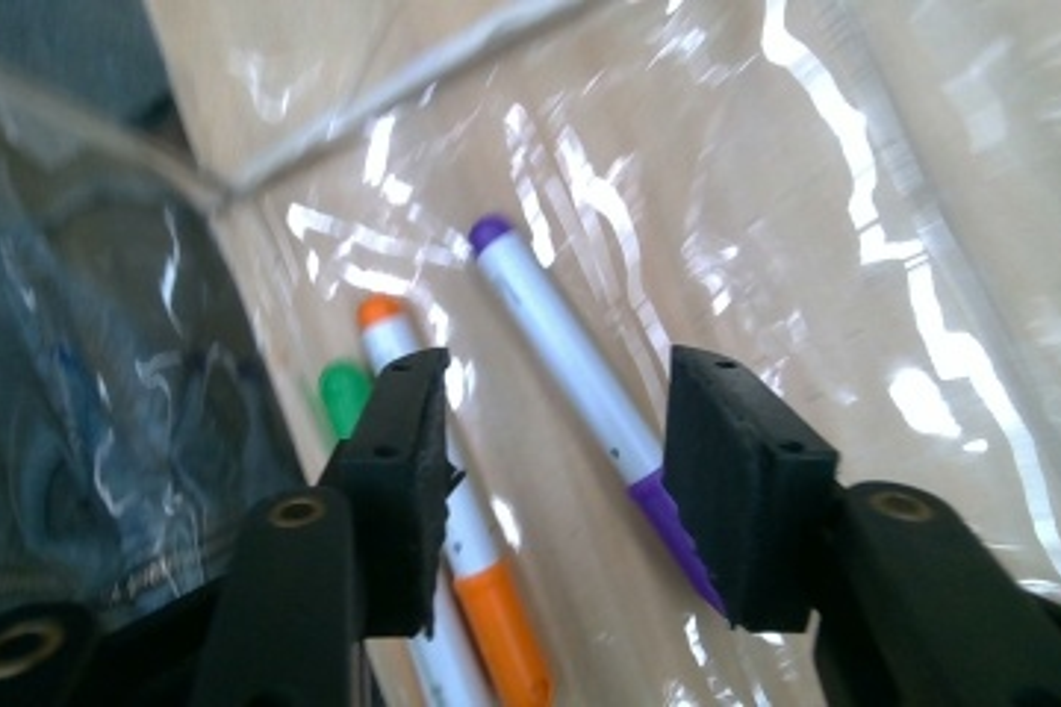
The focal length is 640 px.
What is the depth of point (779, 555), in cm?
7.4
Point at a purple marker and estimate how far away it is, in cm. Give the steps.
Pixel: (520, 281)
Opposite edges: (587, 425), (626, 399)
Size in pixels = √((626 − 587)² + (425 − 399)²) = 47 px
Physical size ≈ 1.4 cm
Depth = focal length × physical size ÷ size in pixels = 640 × 1.4 ÷ 47 = 19.1 cm
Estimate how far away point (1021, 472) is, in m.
0.18
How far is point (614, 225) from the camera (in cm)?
19.7
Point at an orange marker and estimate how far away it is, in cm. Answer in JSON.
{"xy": [484, 581], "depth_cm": 18.7}
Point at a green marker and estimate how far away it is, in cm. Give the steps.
Pixel: (346, 384)
Opposite edges: (330, 416), (355, 365)
Size in pixels = √((355 − 330)² + (416 − 365)²) = 57 px
Physical size ≈ 1.7 cm
Depth = focal length × physical size ÷ size in pixels = 640 × 1.7 ÷ 57 = 19.1 cm
